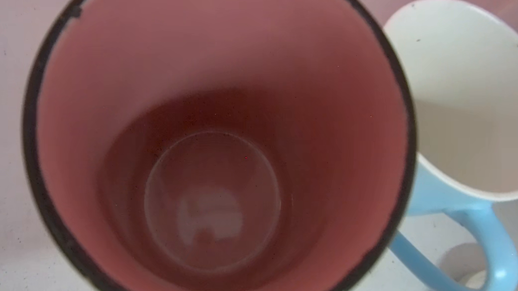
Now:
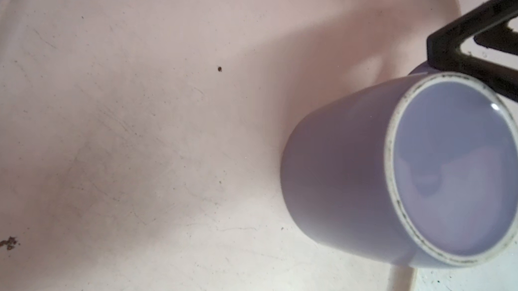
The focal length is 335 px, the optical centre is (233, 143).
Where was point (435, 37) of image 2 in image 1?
moved
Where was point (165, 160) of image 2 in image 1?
out of view
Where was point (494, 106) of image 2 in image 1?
moved
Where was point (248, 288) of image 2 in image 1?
out of view
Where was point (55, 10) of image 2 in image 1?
out of view
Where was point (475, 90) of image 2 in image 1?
moved
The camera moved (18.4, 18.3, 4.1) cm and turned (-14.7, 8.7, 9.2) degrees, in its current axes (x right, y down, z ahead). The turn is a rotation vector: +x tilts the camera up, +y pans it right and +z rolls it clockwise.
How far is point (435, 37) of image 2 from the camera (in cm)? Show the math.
In image 1: it moved, so can't triangulate
Depth by eye: about 16.3 cm
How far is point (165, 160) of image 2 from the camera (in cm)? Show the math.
In image 1: out of view, so can't triangulate
Depth by eye: about 18.8 cm
